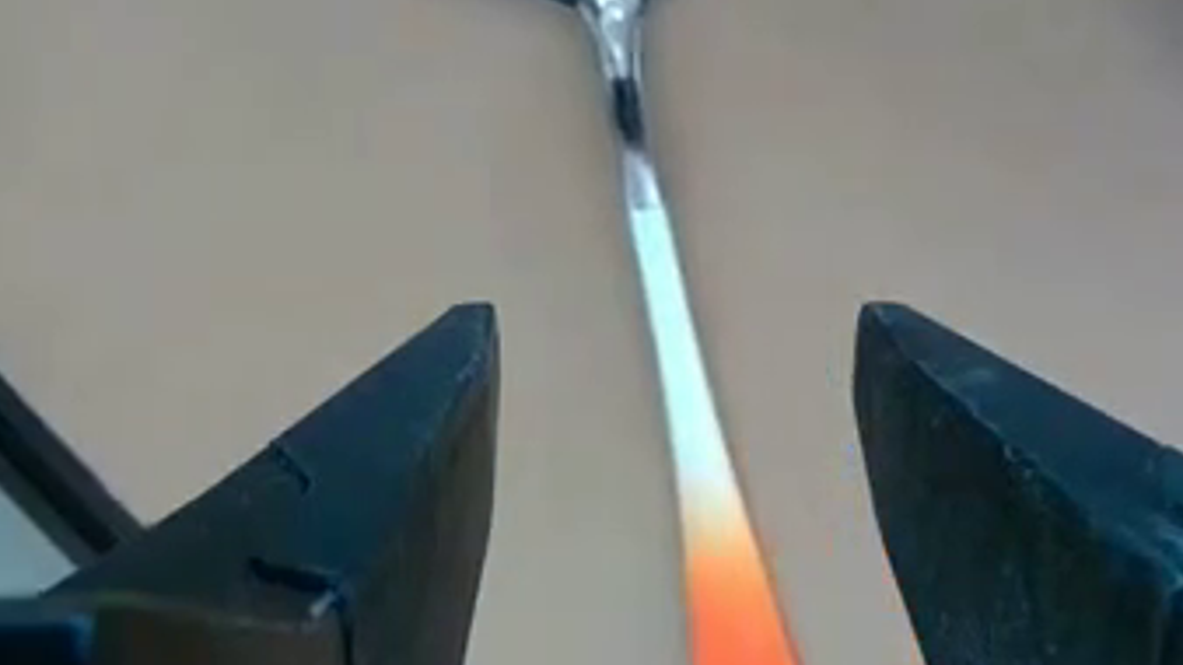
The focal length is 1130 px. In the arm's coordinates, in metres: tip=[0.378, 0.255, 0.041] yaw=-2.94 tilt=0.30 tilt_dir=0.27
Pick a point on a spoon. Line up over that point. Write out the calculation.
Spoon: pixel (610, 5)
Spot straight below the gripper: (798, 157)
Offset right in the picture ≈ -0.025 m
Offset up in the picture ≈ 0.021 m
Picture right, in the arm's axes = (cos(yaw), sin(yaw)) = (cos(-2.94), sin(-2.94)) = (-0.980, -0.200)
Picture up, in the arm's axes = (-sin(yaw), cos(yaw)) = (0.200, -0.980)
Move = offset right · picture right + offset up · picture up = -0.025 · (-0.980, -0.200) + 0.021 · (0.200, -0.980) = (0.029, -0.016) m
Goal = tip + move = (0.378, 0.255) + (0.029, -0.016) = (0.407, 0.239) m
Distance to move = √(0.029² + (-0.016)²) = 0.033 m
Already lined up (within 0.02 m)? 0.033 ≥ 0.02, so no
